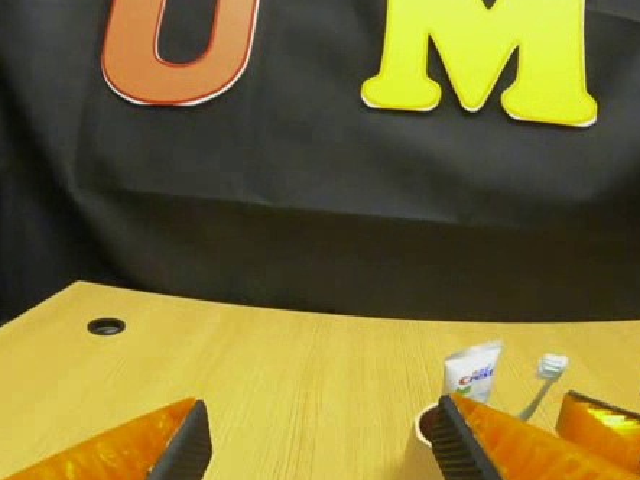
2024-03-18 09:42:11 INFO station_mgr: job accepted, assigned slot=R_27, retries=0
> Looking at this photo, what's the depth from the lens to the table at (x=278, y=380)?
The table at (x=278, y=380) sits about 18.4 inches away.
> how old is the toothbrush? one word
Unknown
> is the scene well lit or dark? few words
Well lit
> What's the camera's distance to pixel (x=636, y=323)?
Roughly 23.9 inches from the viewpoint.
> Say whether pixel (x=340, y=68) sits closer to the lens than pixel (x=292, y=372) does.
No
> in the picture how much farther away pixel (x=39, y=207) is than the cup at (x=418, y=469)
By about 15.3 inches.
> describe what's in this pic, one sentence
A wooden table with a toothpaste tube, a toothbrush and a white cup near the gripper's orange fingers, in front of a black backdrop with big colorful letters on it.
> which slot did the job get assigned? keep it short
R_27
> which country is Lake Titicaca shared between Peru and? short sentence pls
Peru shares Lake Titicaca with Bolivia.
